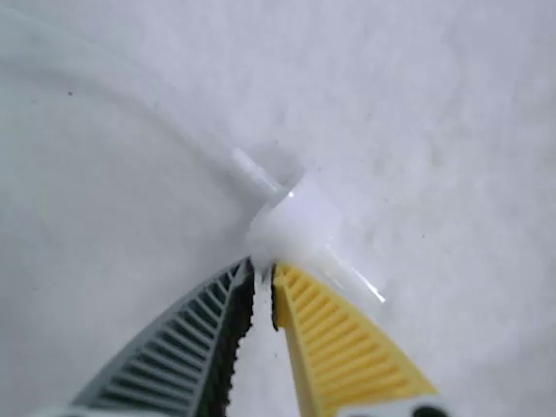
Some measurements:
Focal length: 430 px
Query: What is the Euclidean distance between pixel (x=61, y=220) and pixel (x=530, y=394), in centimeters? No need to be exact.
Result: They're about 16 cm apart.
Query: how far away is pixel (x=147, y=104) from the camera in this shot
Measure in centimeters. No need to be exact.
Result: It's roughly 14 cm from the lens.
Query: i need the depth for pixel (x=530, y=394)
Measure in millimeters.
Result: I'd estimate 137 mm.
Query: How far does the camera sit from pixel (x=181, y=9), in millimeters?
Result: Roughly 132 mm.
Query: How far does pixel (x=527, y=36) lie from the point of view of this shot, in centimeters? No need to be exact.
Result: Pixel (x=527, y=36) sits about 12 cm away.
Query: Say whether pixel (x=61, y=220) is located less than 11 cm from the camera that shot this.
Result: no
